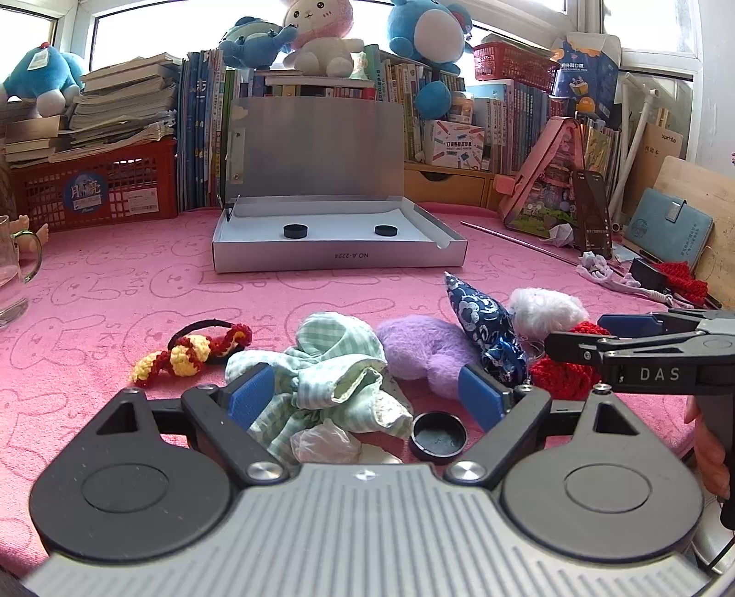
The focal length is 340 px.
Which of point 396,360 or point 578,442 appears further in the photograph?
point 396,360

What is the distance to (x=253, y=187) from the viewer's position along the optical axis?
1.777ft

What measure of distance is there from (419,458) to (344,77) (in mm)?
643

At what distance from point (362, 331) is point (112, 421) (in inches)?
5.71

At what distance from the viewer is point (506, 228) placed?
2.037ft

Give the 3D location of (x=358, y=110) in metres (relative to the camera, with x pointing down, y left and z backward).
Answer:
(-0.322, 0.017, -0.565)

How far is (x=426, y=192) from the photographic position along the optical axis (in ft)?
2.177

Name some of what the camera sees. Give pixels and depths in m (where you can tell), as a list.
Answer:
- blue floral cloth pouch [486, 321]: 0.209 m
- pink rabbit-print mat [115, 294]: 0.285 m
- open silver-grey cardboard box [340, 261]: 0.374 m
- small round black cap [438, 436]: 0.181 m
- red-and-yellow crocheted hair tie [193, 351]

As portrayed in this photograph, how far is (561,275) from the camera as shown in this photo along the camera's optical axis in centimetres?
44.4

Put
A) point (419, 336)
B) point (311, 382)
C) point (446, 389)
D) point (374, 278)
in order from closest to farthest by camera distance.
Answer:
point (311, 382)
point (446, 389)
point (419, 336)
point (374, 278)

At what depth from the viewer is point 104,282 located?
30.2 centimetres

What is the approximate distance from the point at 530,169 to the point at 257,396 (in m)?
0.637

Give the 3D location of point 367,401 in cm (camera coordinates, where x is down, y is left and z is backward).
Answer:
(5.0, 0.0, -14.7)

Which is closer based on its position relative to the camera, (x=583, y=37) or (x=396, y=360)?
(x=396, y=360)

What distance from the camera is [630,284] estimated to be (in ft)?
1.363

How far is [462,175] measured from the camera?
667 mm

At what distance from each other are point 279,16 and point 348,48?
20.4 centimetres

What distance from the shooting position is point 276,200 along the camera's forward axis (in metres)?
0.536
